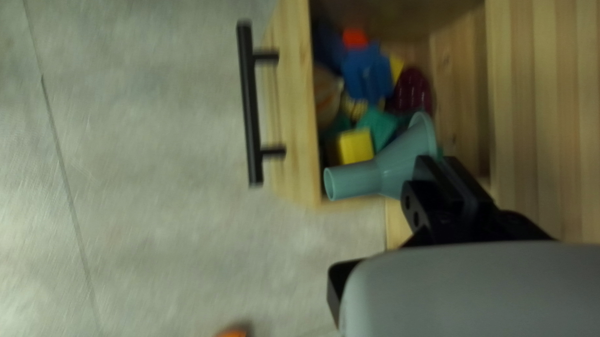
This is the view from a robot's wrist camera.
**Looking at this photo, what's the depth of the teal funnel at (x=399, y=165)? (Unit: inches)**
6.1 inches

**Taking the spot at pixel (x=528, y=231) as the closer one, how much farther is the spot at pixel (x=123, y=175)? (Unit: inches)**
8.2 inches

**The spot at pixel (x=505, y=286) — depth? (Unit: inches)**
2.8 inches

